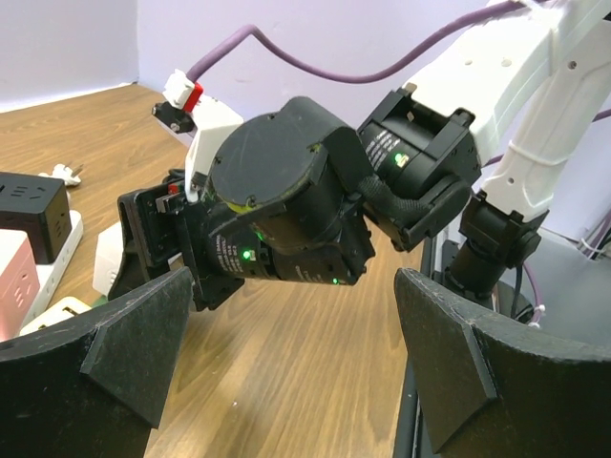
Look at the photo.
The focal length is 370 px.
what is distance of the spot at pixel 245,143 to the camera About 18.7 centimeters.
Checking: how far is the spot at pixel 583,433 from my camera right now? About 5.4 centimeters.
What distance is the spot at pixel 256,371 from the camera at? About 34.1 centimeters.
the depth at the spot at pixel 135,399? About 10.0 centimeters.
